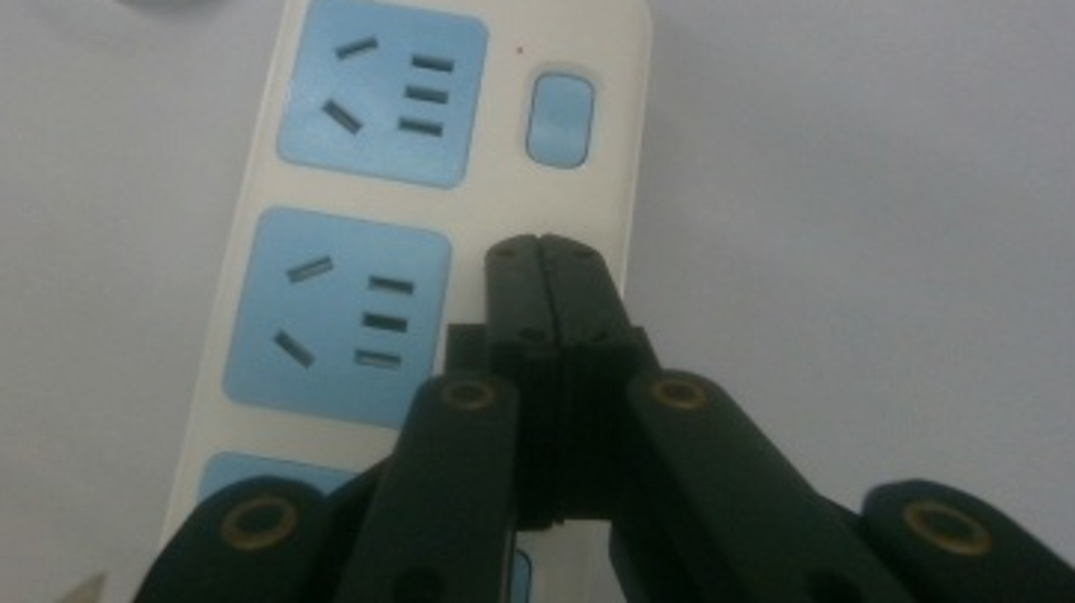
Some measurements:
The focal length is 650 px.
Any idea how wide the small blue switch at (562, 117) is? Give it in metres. 0.011
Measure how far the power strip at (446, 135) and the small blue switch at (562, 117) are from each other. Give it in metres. 0.022
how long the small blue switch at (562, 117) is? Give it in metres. 0.017
